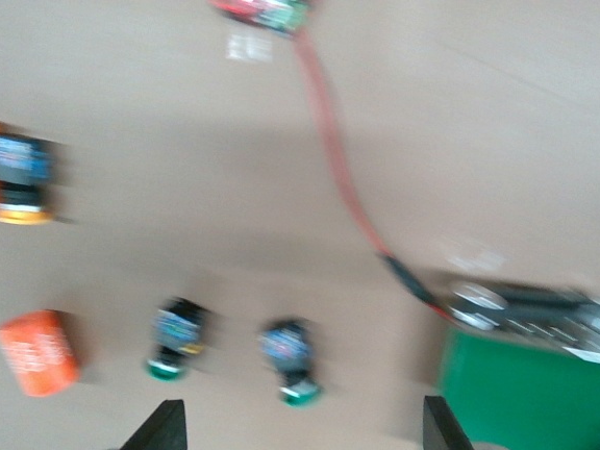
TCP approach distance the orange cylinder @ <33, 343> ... 24 cm
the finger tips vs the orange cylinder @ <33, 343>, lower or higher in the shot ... lower
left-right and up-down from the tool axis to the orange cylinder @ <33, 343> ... left by 30 cm, then down by 5 cm
